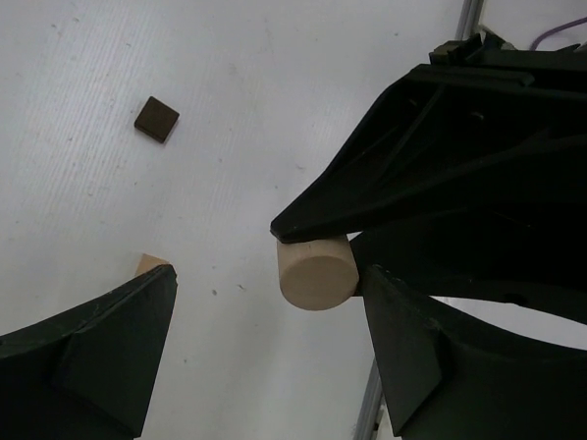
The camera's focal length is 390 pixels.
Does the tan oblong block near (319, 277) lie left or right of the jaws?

The answer is right.

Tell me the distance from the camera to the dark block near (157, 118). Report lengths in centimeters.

Its depth is about 34.1cm.

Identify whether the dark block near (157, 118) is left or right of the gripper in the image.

The answer is left.

